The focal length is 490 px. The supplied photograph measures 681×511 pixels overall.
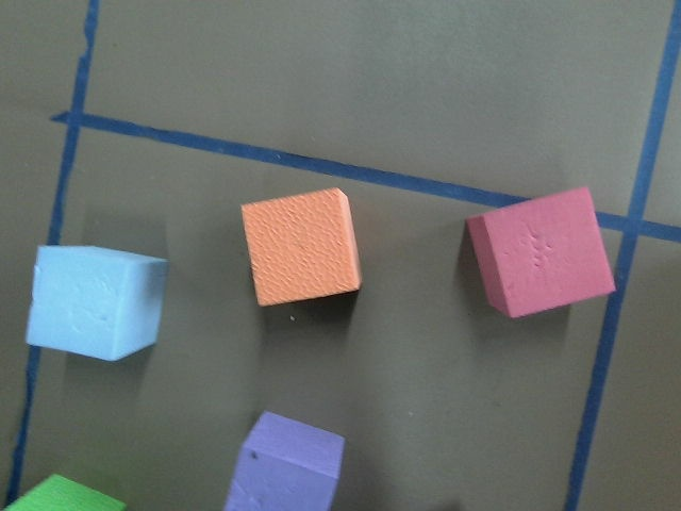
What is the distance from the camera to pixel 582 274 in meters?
0.278

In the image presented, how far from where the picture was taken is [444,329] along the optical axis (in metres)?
0.342

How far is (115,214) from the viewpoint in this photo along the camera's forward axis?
0.361 meters

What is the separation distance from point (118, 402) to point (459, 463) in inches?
9.89

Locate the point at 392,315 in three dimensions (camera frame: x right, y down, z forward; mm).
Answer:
(35, 43, 345)

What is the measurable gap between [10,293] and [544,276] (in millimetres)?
377

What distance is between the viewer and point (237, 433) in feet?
1.171

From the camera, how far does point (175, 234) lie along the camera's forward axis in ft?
1.172

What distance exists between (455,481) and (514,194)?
0.669 ft

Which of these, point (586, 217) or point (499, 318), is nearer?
point (586, 217)

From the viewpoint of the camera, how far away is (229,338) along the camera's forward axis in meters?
0.356

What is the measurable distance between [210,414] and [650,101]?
373 millimetres

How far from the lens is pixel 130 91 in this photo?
0.356 meters

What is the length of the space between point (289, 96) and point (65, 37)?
173 millimetres

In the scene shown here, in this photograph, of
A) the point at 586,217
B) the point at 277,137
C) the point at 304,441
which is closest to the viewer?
the point at 586,217

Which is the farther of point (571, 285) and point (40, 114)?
point (40, 114)

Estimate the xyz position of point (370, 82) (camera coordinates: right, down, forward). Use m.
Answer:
(0.020, -0.119, 0.341)

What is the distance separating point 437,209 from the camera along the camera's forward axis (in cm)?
33.9

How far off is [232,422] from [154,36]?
0.931ft

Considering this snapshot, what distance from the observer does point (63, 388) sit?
1.209 feet

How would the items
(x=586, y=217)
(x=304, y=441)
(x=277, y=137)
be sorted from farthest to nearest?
(x=277, y=137) → (x=304, y=441) → (x=586, y=217)

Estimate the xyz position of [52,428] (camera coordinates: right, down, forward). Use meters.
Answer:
(-0.218, 0.132, 0.370)
